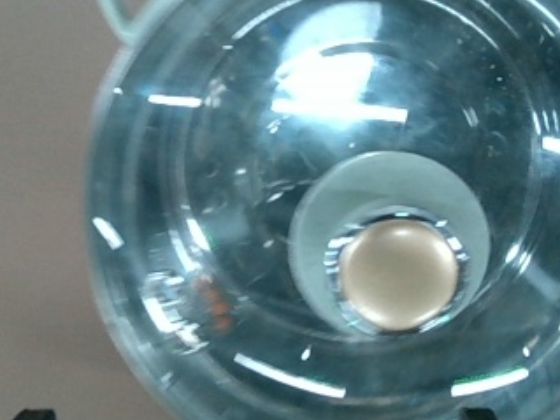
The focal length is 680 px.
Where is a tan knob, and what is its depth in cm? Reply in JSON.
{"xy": [399, 271], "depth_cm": 21.8}
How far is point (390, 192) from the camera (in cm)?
23.6
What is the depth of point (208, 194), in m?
0.32
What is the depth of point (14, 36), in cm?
39.0
